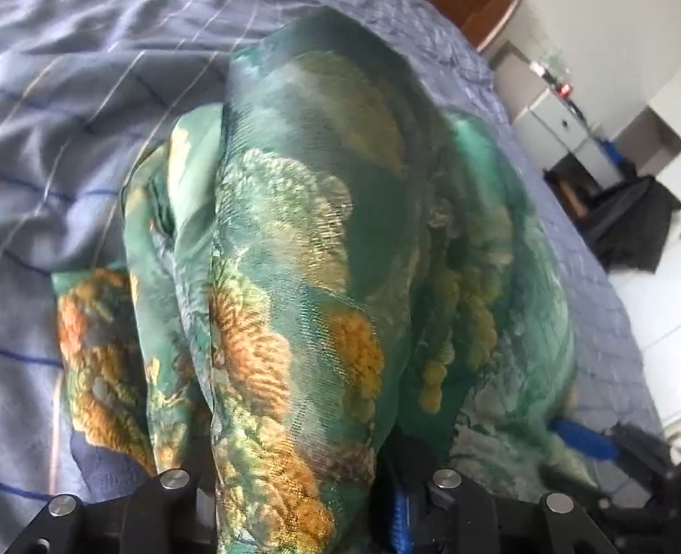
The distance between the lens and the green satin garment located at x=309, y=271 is 7.0 centimeters.
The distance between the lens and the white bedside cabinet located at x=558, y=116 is 152.7 centimeters.
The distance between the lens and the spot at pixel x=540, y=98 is 147.8 centimeters.
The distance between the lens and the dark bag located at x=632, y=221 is 161.0 centimeters.
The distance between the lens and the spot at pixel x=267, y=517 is 5.9 centimeters.
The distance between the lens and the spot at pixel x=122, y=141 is 18.3 centimeters.
